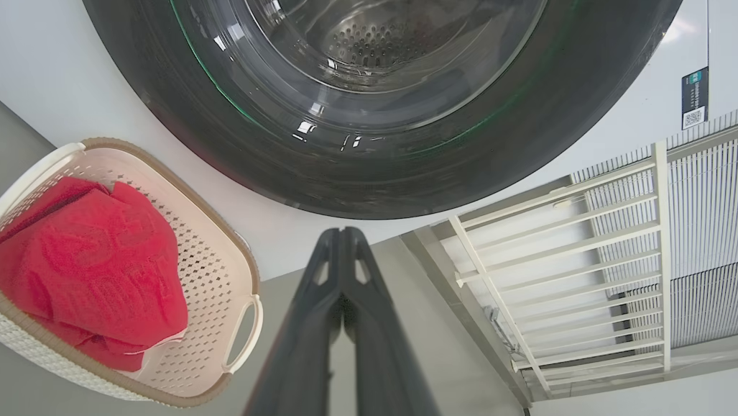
> Of point (x=482, y=240) and point (x=16, y=355), which has the smaller depth? Answer in a sentence.
That's point (x=16, y=355).
> Give me the depth of point (x=297, y=185). Tell me briefly.
Somewhere near 41 cm.
> What is the true 3D distance from point (x=297, y=185) to point (x=414, y=222)? Answer in a sentence.
My estimate is 16 cm.
